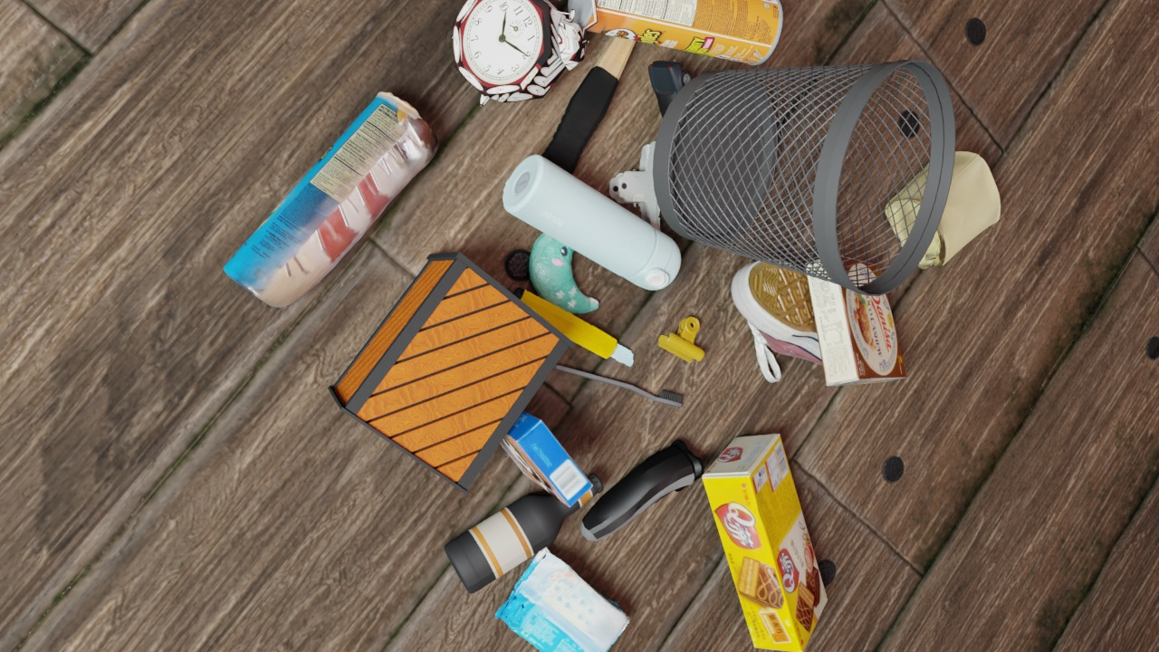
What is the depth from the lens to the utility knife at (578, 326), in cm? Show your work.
Edge pixels: (515, 293), (633, 357)
True span parallel to the image plane ~ 14.7 cm
Apparent span = sqrt((633 - 515)**2 + (357 - 293)**2) = 134 px
Focal length ~ 830 px
Depth = focal length * true span / apparent span = 830 * 14.7 / 134 = 91.1 cm
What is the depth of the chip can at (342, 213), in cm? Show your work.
Edge pixels: (418, 111), (253, 295)
True span parallel to the image plane ~ 23.7 cm
Apparent span = sqrt((418 - 253)**2 + (295 - 111)**2) = 247 px
Depth = focal length * true span / apparent span = 830 * 23.7 / 247 = 79.6 cm
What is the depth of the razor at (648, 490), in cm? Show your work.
Edge pixels: (580, 531), (699, 459)
True span parallel to the image plane ~ 15.9 cm
Apparent span = sqrt((699 - 580)**2 + (531 - 459)**2) = 139 px
Depth = focal length * true span / apparent span = 830 * 15.9 / 139 = 94.9 cm
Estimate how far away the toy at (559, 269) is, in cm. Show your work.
Edge pixels: (541, 233), (579, 314)
True span parallel to the image plane ~ 9.7 cm
Apparent span = sqrt((579 - 541)**2 + (314 - 233)**2) = 89 px
Depth = focal length * true span / apparent span = 830 * 9.7 / 89 = 90.5 cm
